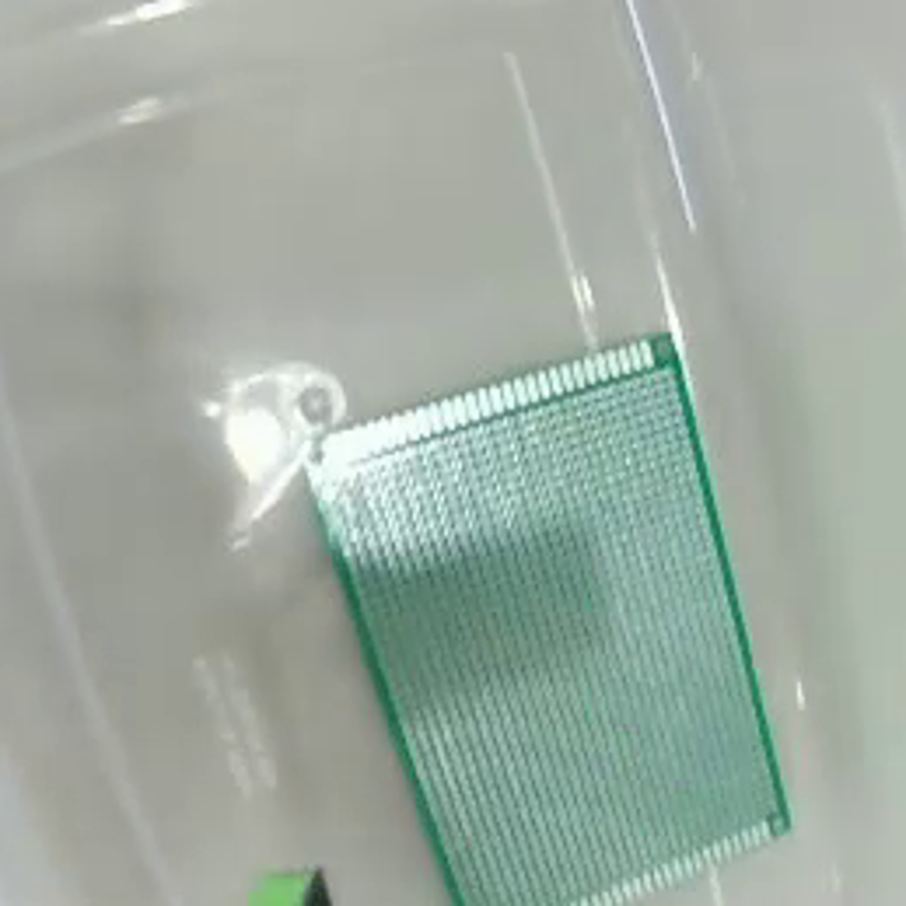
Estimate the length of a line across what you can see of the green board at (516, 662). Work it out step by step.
Actual size ≈ 8.2 cm
Edges: (383, 706), (736, 592)
Apparent size = √((736 - 383)² + (706 - 592)²) = 371 px
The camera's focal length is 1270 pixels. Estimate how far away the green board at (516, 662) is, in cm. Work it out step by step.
Distance = focal length × actual size / apparent size = 1270 × 8.2 / 371 = 28.1 cm
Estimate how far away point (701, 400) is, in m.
0.273
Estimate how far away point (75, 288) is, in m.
0.221
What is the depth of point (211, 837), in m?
0.248
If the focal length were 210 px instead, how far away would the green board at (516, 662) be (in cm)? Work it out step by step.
Distance = focal length × actual size / apparent size = 210 × 8.2 / 371 = 4.6 cm
